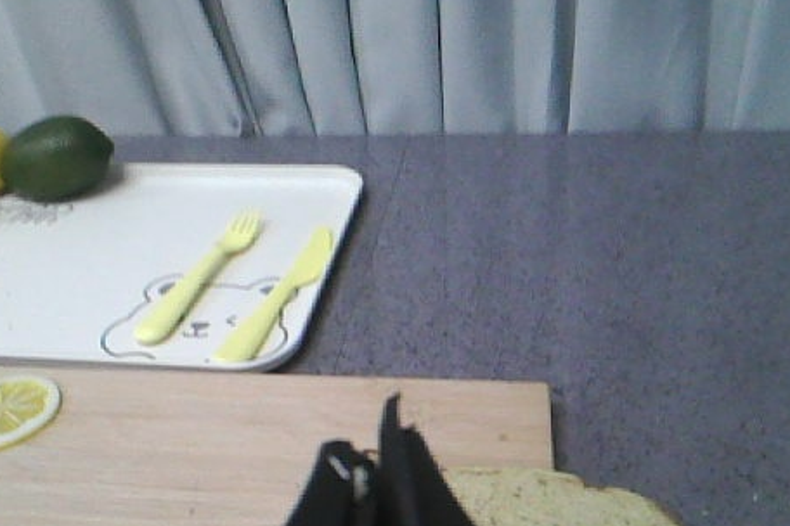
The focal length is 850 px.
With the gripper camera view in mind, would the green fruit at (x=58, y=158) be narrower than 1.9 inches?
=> nope
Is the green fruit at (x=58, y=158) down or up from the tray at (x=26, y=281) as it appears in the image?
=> up
